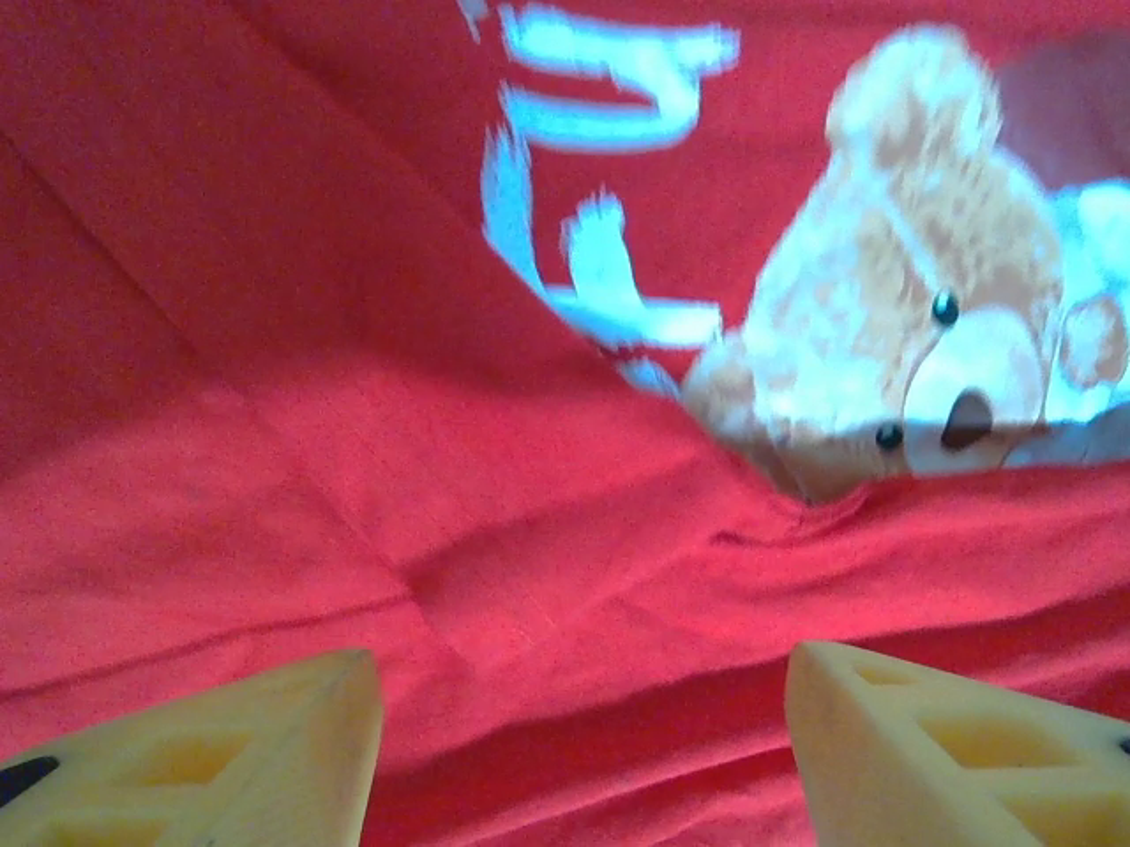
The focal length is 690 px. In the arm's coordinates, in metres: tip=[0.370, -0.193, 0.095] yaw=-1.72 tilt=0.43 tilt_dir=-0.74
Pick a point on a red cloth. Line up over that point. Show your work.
Red cloth: at (301, 431)
Spot straight below the gripper: (513, 552)
Offset right in the picture ≈ -0.044 m
Offset up in the picture ≈ 0.029 m
Picture right, in the arm's axes = (cos(yaw), sin(yaw)) = (cos(-1.72), sin(-1.72)) = (-0.149, -0.989)
Picture up, in the arm's axes = (-sin(yaw), cos(yaw)) = (0.989, -0.149)
Move = offset right × picture right + offset up × picture up = -0.044 × (-0.149, -0.989) + 0.029 × (0.989, -0.149) = (0.035, 0.039) m
Goal = tip + move = (0.370, -0.193) + (0.035, 0.039) = (0.405, -0.154) m
Length of the move = √(0.035² + 0.039²) = 0.052 m
Lined up before moving (within 0.02 m)? 0.052 ≥ 0.02, so no
